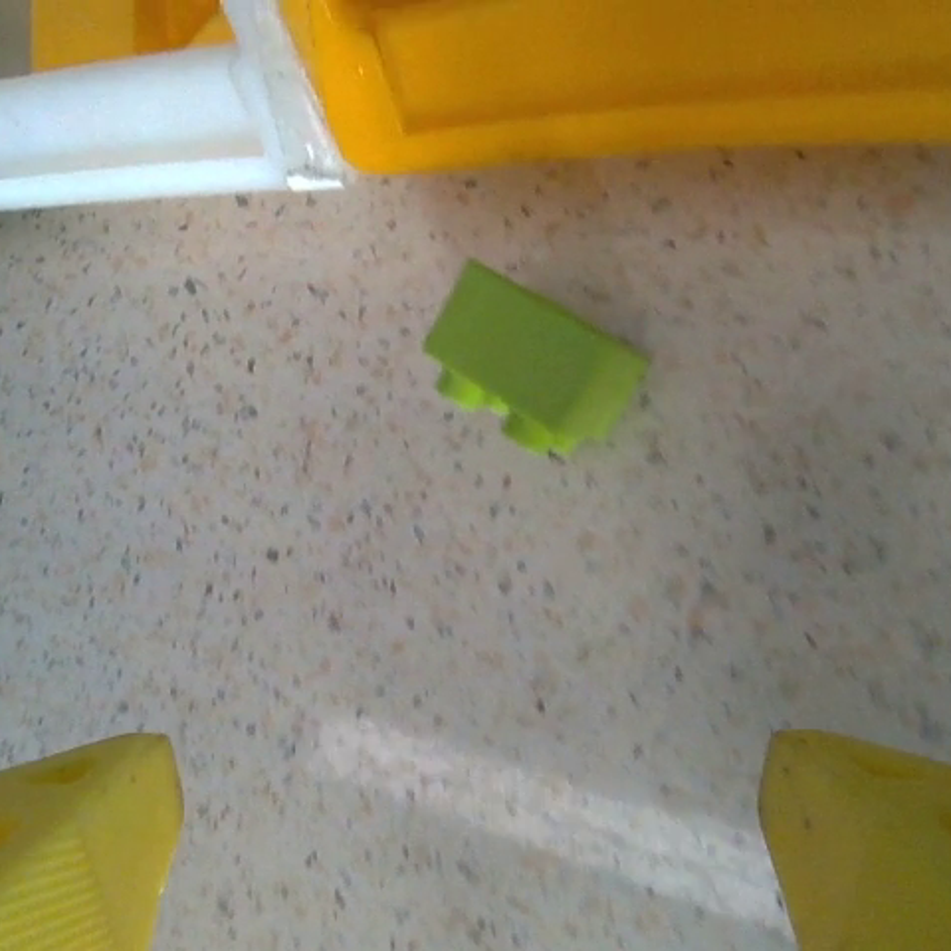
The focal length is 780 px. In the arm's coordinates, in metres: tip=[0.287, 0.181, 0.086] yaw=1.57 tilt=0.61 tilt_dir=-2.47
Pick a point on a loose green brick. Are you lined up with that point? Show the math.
Loose green brick: at (537, 365)
Where the gripper would land if lowered straight down: (612, 651)
Offset right in the picture ≈ -0.004 m
Offset up in the picture ≈ 0.055 m
Picture right, in the arm's axes = (cos(yaw), sin(yaw)) = (cos(1.57), sin(1.57)) = (0.001, 1.000)
Picture up, in the arm's axes = (-sin(yaw), cos(yaw)) = (-1.000, 0.001)
Move = offset right × picture right + offset up × picture up = -0.004 × (0.001, 1.000) + 0.055 × (-1.000, 0.001) = (-0.055, -0.004) m
Goal = tip + move = (0.287, 0.181) + (-0.055, -0.004) = (0.232, 0.177) m
Distance to move = √((-0.055)² + (-0.004)²) = 0.055 m
Lined up (within 0.02 m)? 0.055 ≥ 0.02, so no
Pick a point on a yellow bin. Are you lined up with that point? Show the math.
Yellow bin: at (652, 109)
Where the gripper would land if lowered straight down: (612, 651)
Offset right in the picture ≈ 0.016 m
Offset up in the picture ≈ 0.093 m
Picture right, in the arm's axes = (cos(yaw), sin(yaw)) = (cos(1.57), sin(1.57)) = (0.001, 1.000)
Picture up, in the arm's axes = (-sin(yaw), cos(yaw)) = (-1.000, 0.001)
Move = offset right × picture right + offset up × picture up = 0.016 × (0.001, 1.000) + 0.093 × (-1.000, 0.001) = (-0.093, 0.016) m
Goal = tip + move = (0.287, 0.181) + (-0.093, 0.016) = (0.194, 0.197) m
Distance to move = √((-0.093)² + 0.016²) = 0.094 m
Lined up (within 0.02 m)? 0.094 ≥ 0.02, so no
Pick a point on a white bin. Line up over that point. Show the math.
White bin: at (100, 129)
Where the gripper would land if lowered straight down: (612, 651)
Offset right in the picture ≈ -0.097 m
Offset up in the picture ≈ 0.111 m
Picture right, in the arm's axes = (cos(yaw), sin(yaw)) = (cos(1.57), sin(1.57)) = (0.001, 1.000)
Picture up, in the arm's axes = (-sin(yaw), cos(yaw)) = (-1.000, 0.001)
Move = offset right × picture right + offset up × picture up = -0.097 × (0.001, 1.000) + 0.111 × (-1.000, 0.001) = (-0.111, -0.097) m
Goal = tip + move = (0.287, 0.181) + (-0.111, -0.097) = (0.176, 0.084) m
Distance to move = √((-0.111)² + (-0.097)²) = 0.147 m
Lined up before the move (within 0.02 m)? 0.147 ≥ 0.02, so no
